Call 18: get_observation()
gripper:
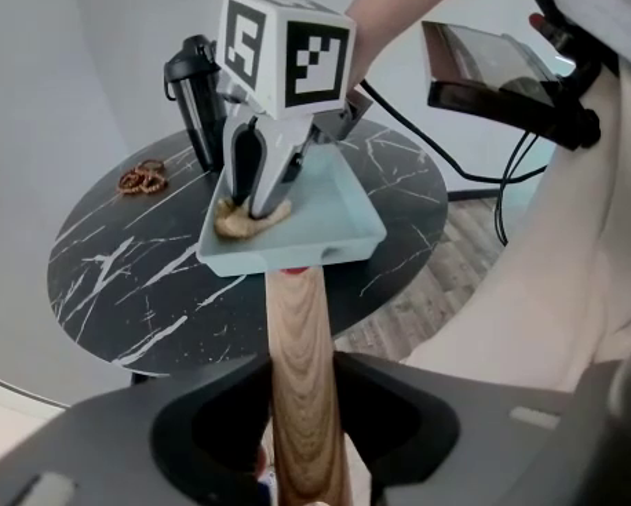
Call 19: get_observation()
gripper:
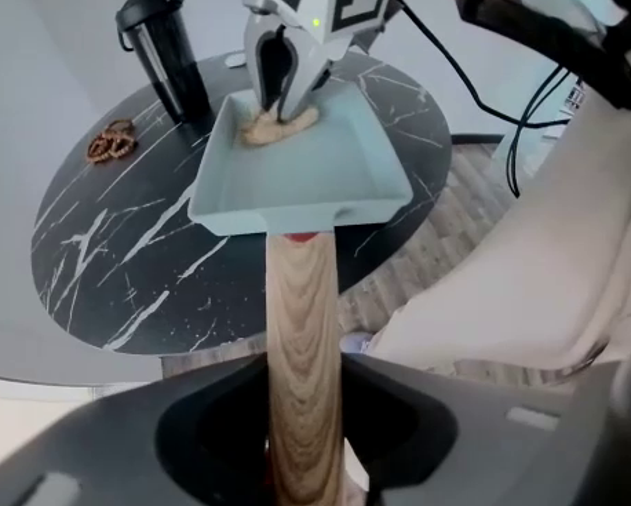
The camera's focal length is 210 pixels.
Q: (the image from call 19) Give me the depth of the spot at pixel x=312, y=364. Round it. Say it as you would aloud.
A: Nine centimetres.
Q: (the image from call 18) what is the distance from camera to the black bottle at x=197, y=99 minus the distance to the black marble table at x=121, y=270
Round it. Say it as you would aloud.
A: Five centimetres.
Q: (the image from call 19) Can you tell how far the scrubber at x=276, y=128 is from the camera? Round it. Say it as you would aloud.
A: Twenty-one centimetres.
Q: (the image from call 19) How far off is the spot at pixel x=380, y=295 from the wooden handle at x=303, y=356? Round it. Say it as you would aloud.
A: Eighty-one centimetres.
